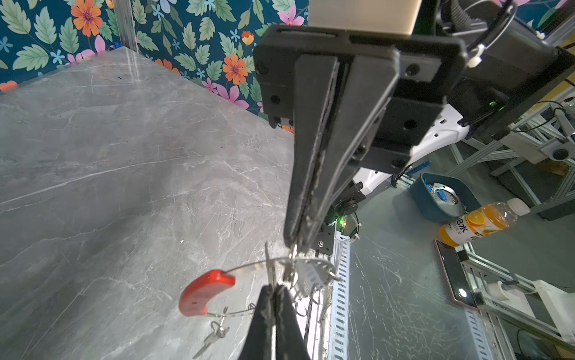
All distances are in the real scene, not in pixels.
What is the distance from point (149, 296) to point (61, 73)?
57.2 centimetres

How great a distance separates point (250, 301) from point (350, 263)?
0.823ft

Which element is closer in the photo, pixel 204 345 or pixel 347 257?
pixel 204 345

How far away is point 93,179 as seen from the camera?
0.391 m

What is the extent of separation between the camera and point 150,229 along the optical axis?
37.5 centimetres

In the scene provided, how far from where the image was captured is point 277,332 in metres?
0.067

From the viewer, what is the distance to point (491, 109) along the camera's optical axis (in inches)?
12.08

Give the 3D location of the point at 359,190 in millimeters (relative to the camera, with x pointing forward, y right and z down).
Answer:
(391, 164, 16)

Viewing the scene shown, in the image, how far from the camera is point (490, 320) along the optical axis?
1.726 ft

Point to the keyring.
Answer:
[249,268]

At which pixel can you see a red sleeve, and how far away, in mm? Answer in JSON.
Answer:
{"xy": [205, 292], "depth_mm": 123}

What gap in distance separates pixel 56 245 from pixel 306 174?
0.441 metres

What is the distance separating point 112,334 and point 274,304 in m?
0.347

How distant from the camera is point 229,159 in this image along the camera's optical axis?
1.746 ft

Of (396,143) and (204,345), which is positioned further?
(204,345)

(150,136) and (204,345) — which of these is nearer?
(204,345)

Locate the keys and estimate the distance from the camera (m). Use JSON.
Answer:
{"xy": [214, 334], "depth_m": 0.315}

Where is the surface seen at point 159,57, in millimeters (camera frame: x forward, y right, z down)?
(703, -406, -409)

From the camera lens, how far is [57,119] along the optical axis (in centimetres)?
43.4

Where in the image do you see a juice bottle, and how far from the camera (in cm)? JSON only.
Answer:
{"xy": [482, 220], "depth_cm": 54.2}

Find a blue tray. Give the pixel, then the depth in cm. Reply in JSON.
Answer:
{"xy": [441, 196], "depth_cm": 70.0}

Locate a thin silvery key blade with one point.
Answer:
(268, 258)

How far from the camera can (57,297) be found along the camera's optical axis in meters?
0.286
